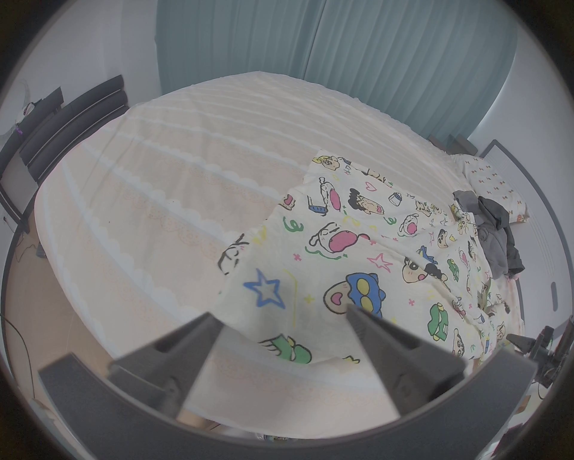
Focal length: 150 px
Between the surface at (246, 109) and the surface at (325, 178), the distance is 30.2 cm.
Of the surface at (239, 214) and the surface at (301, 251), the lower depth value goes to the surface at (301, 251).
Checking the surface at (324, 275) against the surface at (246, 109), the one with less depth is the surface at (324, 275).
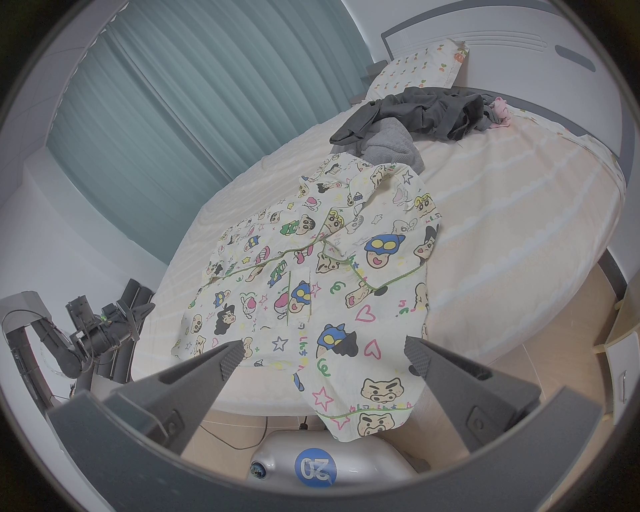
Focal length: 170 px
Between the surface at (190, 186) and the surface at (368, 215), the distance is 188.3 cm.
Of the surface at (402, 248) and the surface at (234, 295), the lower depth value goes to the surface at (402, 248).
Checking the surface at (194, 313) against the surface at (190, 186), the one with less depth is the surface at (194, 313).
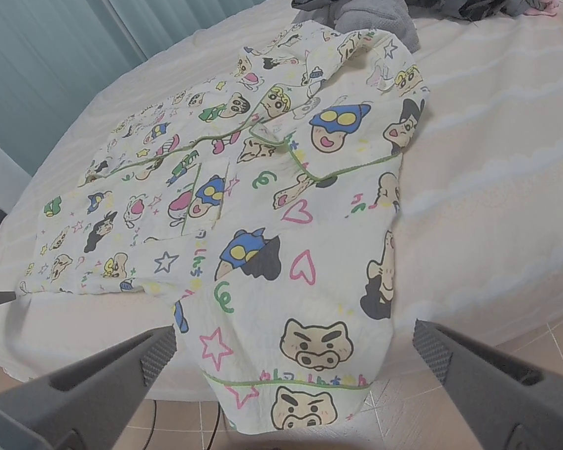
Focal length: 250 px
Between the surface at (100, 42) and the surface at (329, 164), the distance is 186.8 cm.
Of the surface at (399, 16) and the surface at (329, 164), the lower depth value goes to the surface at (329, 164).
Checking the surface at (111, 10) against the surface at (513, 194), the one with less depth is the surface at (513, 194).
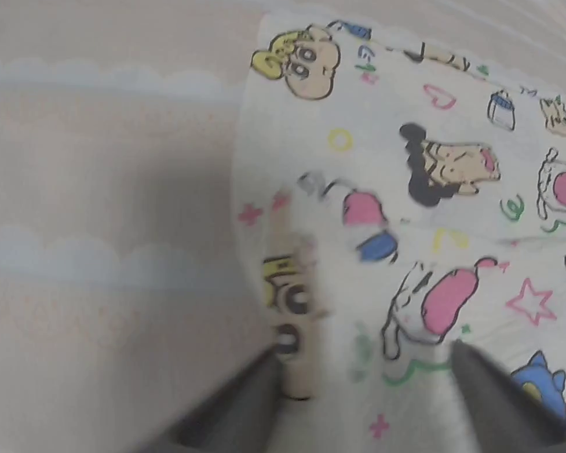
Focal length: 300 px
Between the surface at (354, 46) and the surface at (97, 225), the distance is 14.8 cm.
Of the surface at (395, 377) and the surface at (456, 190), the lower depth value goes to the surface at (395, 377).
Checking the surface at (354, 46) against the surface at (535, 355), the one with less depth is the surface at (535, 355).
